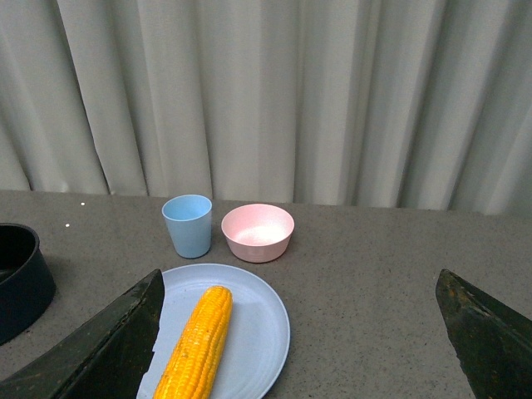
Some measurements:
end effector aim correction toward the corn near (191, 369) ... left 8.1cm, then down 22.8cm
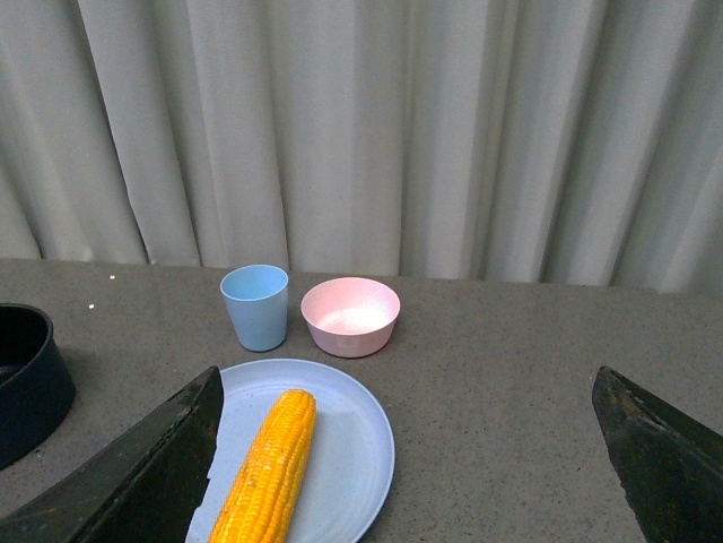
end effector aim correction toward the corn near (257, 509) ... left 8.2cm, then down 22.7cm
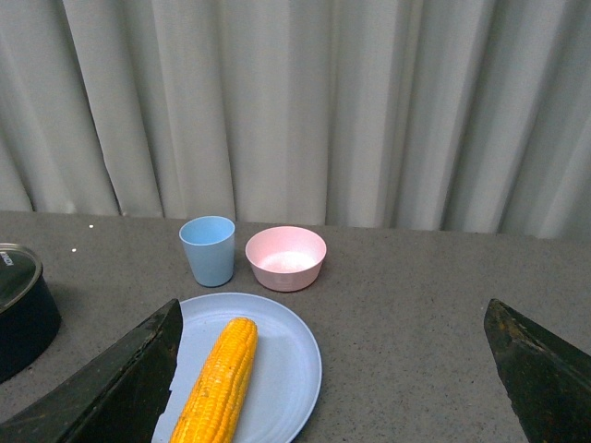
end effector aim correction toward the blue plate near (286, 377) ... left 1.9cm, then down 27.3cm
